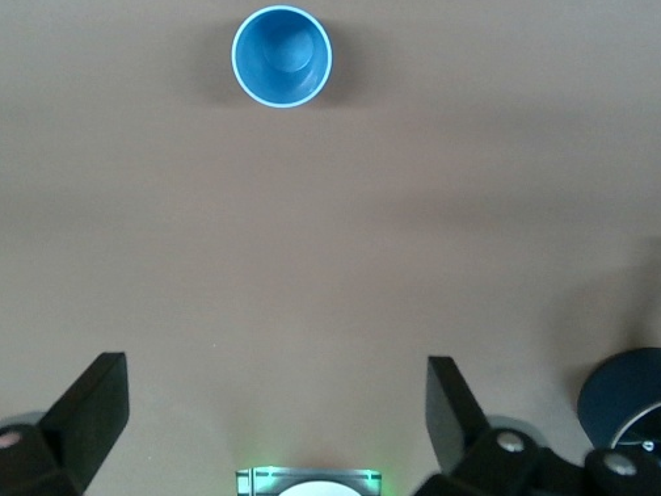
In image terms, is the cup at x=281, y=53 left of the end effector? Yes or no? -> yes
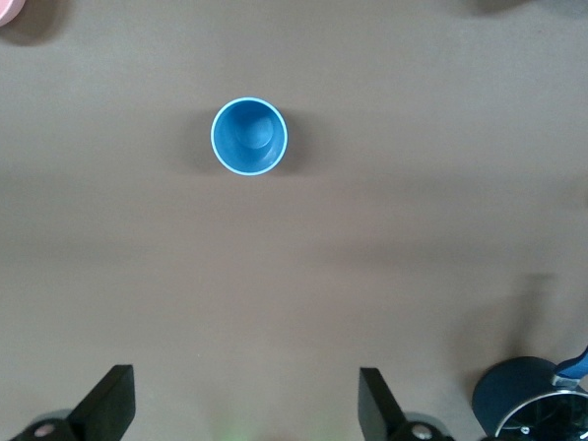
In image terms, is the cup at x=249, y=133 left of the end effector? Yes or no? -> yes
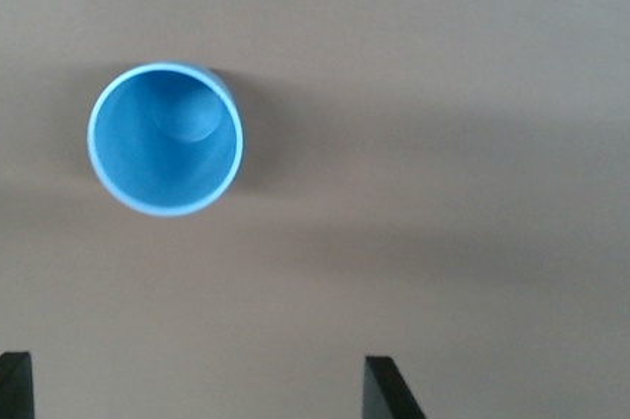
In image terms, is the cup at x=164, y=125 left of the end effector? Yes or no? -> yes
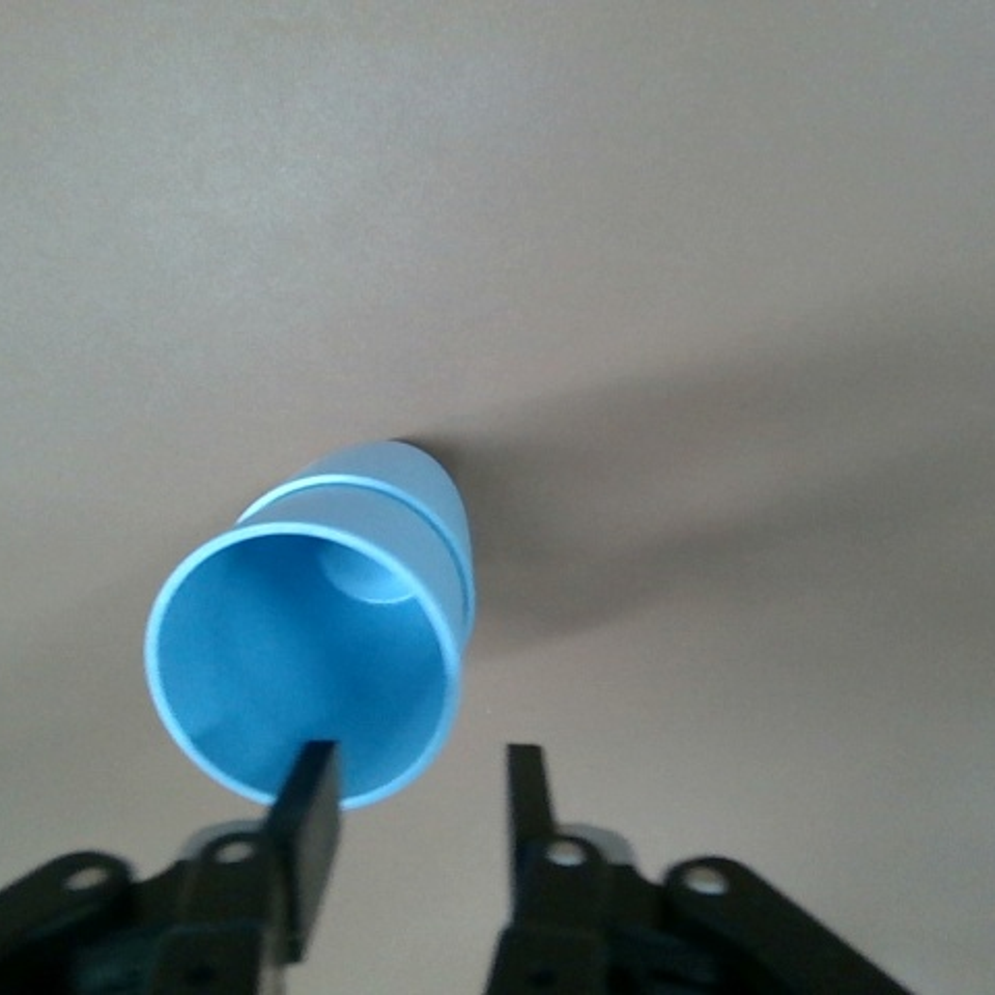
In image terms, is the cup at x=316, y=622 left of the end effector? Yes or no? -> yes
